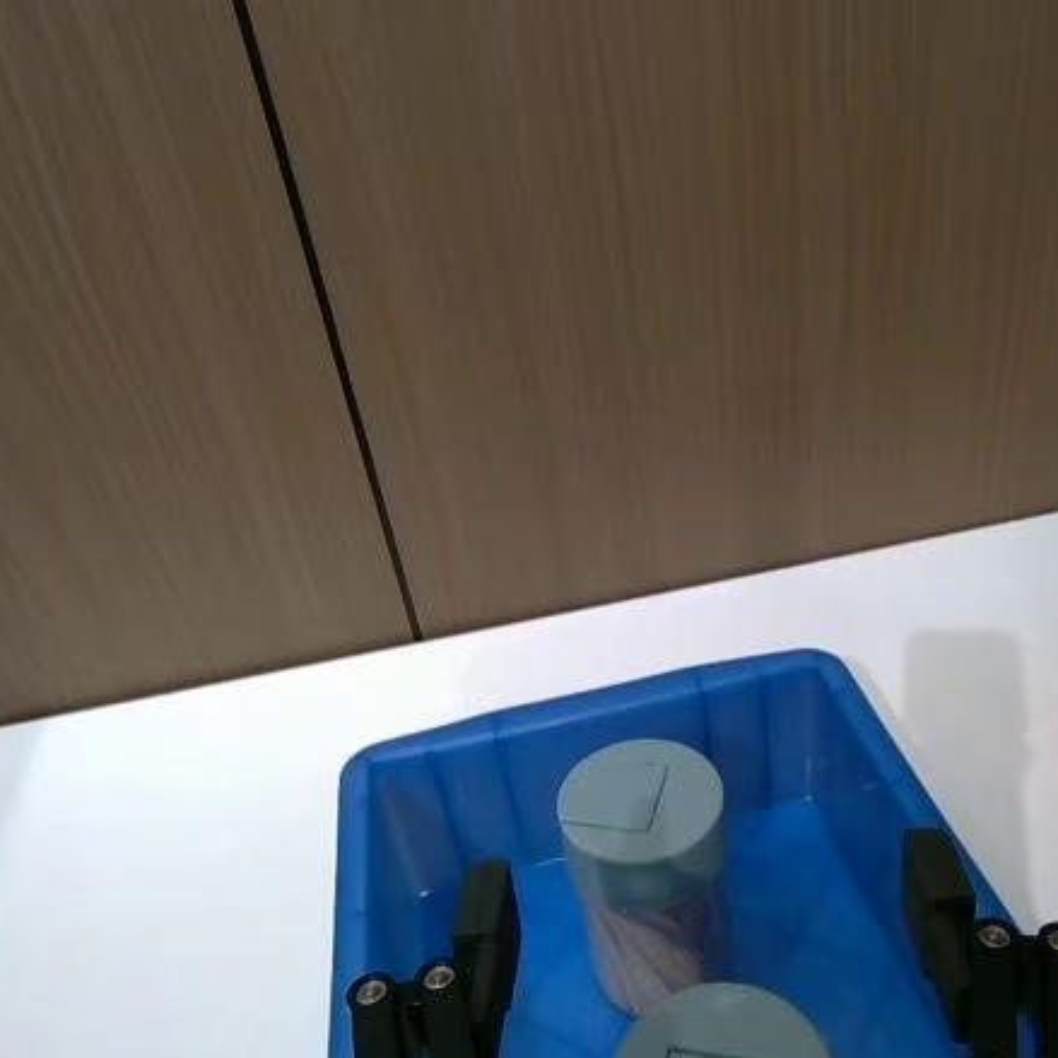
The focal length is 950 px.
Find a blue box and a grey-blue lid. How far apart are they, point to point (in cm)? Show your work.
Blue box: pixel (823, 796), depth ≈ 35.8 cm
Grey-blue lid: pixel (642, 806), depth ≈ 26.6 cm
Offset across the image ≈ 6.8 cm
Depth offset = 35.8 - 26.6 = 9.2 cm
Total distance = √(offset across the image² + depth offset²) = √(6.8² + 9.2²) = 11.4 cm
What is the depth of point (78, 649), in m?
0.444
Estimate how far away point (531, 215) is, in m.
0.399
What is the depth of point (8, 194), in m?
0.347
